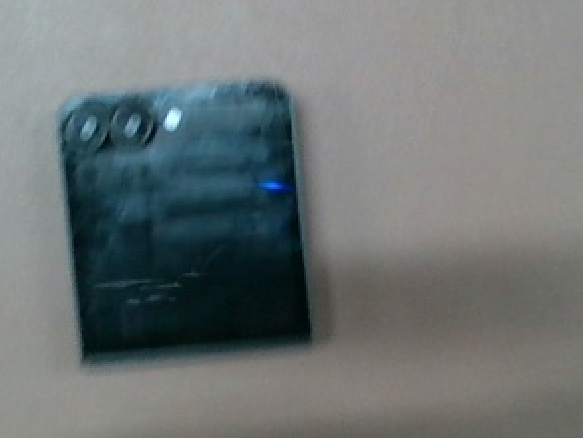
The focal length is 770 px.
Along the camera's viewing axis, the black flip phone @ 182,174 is 239 millimetres out.
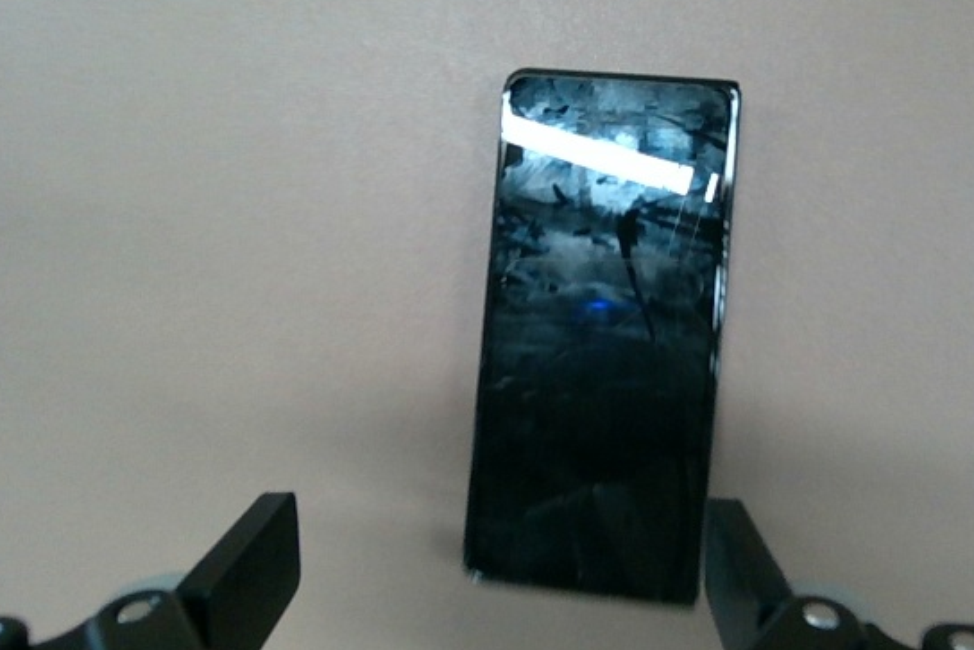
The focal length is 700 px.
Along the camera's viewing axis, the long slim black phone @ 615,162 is 197 millimetres out.
